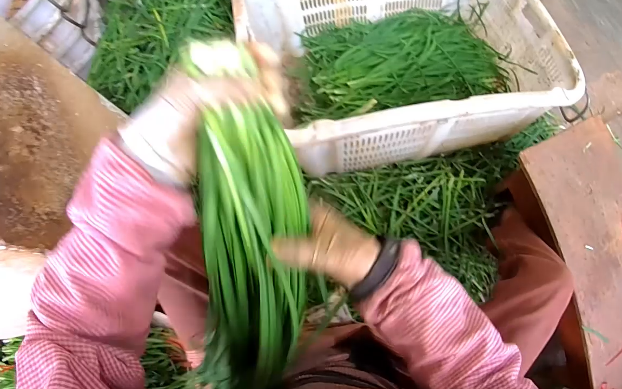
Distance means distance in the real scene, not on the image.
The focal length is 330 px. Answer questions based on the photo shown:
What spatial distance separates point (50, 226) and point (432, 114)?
564mm

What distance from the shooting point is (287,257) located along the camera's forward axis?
9.71 inches

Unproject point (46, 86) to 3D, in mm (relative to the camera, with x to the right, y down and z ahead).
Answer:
(-416, -190, 387)

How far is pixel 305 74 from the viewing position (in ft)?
3.040

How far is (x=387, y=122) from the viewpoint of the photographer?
50.0 cm

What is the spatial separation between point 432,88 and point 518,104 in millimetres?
303

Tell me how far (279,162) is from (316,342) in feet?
0.882

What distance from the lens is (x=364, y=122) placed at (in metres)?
0.498

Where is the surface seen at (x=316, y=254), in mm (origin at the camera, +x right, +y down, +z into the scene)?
(4, 47, 257)

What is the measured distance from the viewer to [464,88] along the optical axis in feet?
2.515

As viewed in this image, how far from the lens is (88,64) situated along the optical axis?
2.158ft

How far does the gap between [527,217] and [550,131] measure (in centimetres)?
44.0

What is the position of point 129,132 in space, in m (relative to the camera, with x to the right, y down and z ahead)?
(-0.118, -0.044, 0.193)

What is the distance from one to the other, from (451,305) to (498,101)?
1.248 feet

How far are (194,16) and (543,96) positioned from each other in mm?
734

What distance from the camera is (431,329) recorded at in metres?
0.262

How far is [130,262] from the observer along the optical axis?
21.6 cm

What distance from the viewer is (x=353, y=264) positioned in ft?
0.874
